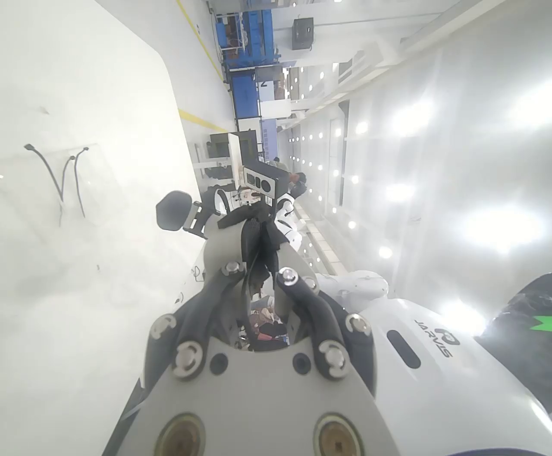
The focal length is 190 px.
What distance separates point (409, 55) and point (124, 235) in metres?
5.933

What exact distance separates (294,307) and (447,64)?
212.01 inches

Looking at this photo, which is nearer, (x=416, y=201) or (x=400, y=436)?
(x=400, y=436)

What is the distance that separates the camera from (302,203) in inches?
288.17

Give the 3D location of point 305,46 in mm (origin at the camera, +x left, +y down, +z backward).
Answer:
(-922, -4085, -4370)

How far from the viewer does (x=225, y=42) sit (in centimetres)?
463.6

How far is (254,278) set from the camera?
122mm

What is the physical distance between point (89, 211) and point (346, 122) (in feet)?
22.036

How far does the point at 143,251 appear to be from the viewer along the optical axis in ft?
1.277

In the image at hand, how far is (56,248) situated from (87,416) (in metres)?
0.214

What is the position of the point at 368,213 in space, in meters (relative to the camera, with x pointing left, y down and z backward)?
(-2.815, -0.362, -5.224)

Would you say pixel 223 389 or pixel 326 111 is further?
pixel 326 111

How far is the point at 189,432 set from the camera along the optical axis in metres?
0.045

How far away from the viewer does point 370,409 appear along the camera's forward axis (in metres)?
0.048

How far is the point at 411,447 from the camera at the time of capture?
10.42 inches

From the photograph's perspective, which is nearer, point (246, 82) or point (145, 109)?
point (145, 109)

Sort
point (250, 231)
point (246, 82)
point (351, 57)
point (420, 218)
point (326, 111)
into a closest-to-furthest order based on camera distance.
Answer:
point (250, 231) < point (420, 218) < point (351, 57) < point (246, 82) < point (326, 111)

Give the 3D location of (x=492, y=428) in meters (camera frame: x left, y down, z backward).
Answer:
(-0.300, 0.266, -0.253)

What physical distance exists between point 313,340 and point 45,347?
307 millimetres

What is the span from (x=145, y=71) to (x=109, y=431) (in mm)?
692

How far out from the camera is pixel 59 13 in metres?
0.269

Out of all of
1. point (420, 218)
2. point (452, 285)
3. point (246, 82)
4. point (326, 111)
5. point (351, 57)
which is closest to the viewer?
point (452, 285)

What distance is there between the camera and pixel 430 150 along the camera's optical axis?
3.739m
